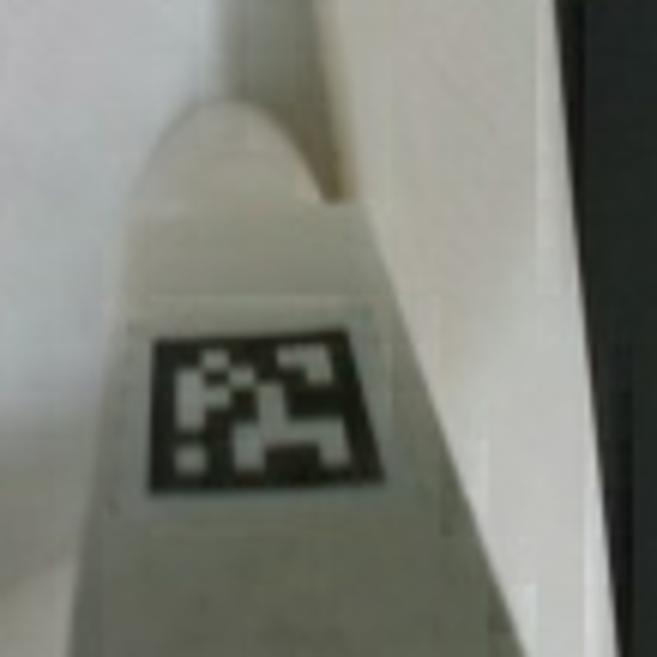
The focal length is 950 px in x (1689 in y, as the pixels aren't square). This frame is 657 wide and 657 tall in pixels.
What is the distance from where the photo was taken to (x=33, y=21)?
0.14 m

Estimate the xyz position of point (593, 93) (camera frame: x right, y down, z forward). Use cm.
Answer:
(4.3, -2.2, 16.1)

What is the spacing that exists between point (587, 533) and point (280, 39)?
61mm

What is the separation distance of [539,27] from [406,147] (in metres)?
0.02

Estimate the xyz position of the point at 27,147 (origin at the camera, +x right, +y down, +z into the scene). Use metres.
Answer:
(-0.047, -0.016, 0.143)

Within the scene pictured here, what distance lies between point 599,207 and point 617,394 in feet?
0.06

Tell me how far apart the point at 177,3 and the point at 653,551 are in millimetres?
100

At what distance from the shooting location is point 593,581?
0.14m

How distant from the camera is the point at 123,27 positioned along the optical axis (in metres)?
0.14

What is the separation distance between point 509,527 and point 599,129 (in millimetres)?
44

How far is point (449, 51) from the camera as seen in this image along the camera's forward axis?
0.414ft

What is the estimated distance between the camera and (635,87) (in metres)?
0.16

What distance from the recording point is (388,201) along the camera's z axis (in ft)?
0.42

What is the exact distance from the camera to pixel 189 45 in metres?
0.14

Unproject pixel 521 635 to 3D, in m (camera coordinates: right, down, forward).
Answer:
(0.028, 0.025, 0.144)

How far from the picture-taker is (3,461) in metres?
0.15

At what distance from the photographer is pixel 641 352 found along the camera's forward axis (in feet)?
0.56

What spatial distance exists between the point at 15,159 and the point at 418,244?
2.46 inches
